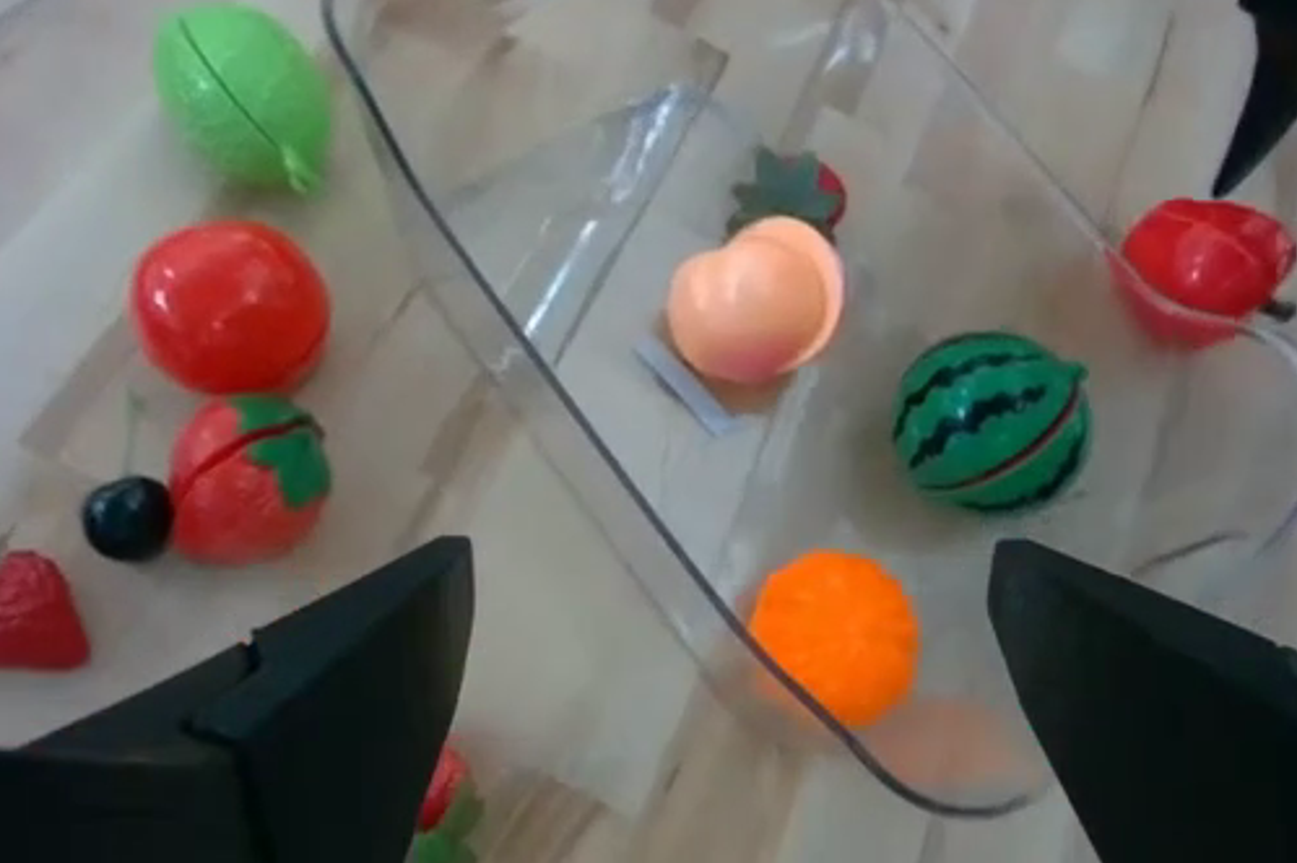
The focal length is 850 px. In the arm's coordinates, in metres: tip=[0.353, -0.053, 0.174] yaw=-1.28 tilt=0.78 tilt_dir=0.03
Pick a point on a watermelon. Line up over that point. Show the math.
Watermelon: at (991, 419)
Going straight down, the gripper lands at: (560, 694)
Gap right in the picture ≈ 0.118 m
Gap up in the picture ≈ 0.076 m
Picture right, in the arm's axes = (cos(yaw), sin(yaw)) = (cos(-1.28), sin(-1.28)) = (0.287, -0.958)
Picture up, in the arm's axes = (-sin(yaw), cos(yaw)) = (0.958, 0.287)
Move = gap right × picture right + gap up × picture up = 0.118 × (0.287, -0.958) + 0.076 × (0.958, 0.287) = (0.107, -0.091) m
Goal = tip + move = (0.353, -0.053) + (0.107, -0.091) = (0.460, -0.144) m
Distance to move = √(0.107² + (-0.091)²) = 0.140 m
Lined up before moving (within 0.02 m)? 0.140 ≥ 0.02, so no
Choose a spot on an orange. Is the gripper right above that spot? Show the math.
Orange: at (835, 638)
Going straight down, the gripper lands at: (560, 694)
Gap right in the picture ≈ 0.072 m
Gap up in the picture ≈ 0.014 m
Picture right, in the arm's axes = (cos(yaw), sin(yaw)) = (cos(-1.28), sin(-1.28)) = (0.287, -0.958)
Picture up, in the arm's axes = (-sin(yaw), cos(yaw)) = (0.958, 0.287)
Move = gap right × picture right + gap up × picture up = 0.072 × (0.287, -0.958) + 0.014 × (0.958, 0.287) = (0.034, -0.065) m
Goal = tip + move = (0.353, -0.053) + (0.034, -0.065) = (0.387, -0.118) m
Distance to move = √(0.034² + (-0.065)²) = 0.073 m
Lined up (within 0.02 m)? 0.073 ≥ 0.02, so no
